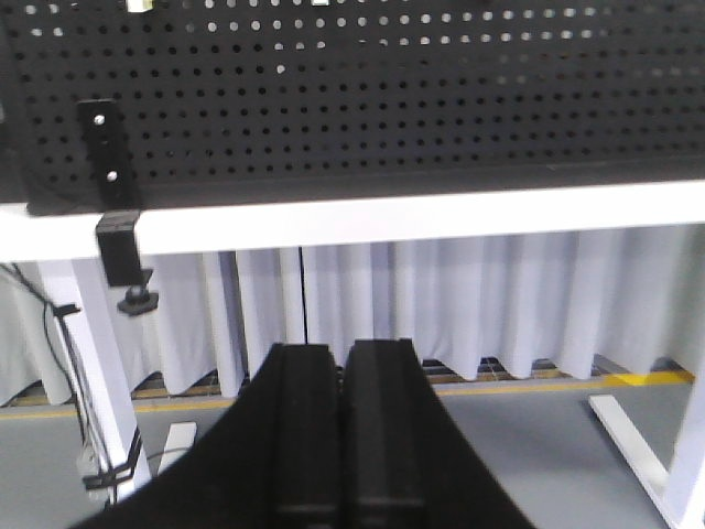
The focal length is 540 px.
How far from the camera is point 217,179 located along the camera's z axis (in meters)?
0.47

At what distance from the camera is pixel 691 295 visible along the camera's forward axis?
1422 millimetres

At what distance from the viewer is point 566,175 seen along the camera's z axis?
490 millimetres

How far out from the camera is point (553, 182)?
49.2 centimetres

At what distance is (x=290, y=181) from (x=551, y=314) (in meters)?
1.17

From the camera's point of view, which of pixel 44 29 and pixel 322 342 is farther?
pixel 322 342

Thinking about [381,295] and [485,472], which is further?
[381,295]

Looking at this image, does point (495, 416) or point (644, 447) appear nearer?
point (644, 447)

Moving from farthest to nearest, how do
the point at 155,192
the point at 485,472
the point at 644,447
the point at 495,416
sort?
the point at 495,416, the point at 644,447, the point at 155,192, the point at 485,472

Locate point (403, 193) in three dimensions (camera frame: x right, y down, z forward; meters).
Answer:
(0.057, -0.043, 0.487)

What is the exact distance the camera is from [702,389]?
0.98 m

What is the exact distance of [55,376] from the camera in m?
1.40

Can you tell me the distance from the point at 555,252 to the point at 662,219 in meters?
0.92

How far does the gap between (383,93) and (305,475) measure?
15.79 inches

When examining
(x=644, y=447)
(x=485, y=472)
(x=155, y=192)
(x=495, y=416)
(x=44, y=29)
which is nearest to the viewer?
(x=485, y=472)

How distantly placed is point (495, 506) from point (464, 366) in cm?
145.7

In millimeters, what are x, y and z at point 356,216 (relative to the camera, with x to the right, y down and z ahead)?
(15, -22, 471)

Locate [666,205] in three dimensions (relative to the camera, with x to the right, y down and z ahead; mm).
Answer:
(287, -32, 482)

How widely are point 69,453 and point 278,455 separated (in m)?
1.47

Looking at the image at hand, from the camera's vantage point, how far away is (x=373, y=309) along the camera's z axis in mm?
1375

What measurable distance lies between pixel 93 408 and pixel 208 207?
1.774ft

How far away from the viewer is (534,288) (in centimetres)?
137.3

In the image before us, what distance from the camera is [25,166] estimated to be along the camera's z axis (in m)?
0.45
